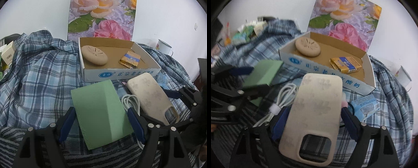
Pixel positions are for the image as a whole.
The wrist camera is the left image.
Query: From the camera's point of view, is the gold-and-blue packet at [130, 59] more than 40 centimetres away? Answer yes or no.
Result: No.
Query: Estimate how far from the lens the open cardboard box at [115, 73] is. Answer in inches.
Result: 7.2 inches.
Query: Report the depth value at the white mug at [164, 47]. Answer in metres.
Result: 0.374 metres.
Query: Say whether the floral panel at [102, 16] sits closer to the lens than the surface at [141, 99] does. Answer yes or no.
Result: No.
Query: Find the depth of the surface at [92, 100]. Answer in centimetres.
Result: 11.7 centimetres.
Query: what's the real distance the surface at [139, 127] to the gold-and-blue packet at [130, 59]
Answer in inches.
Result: 8.7 inches.
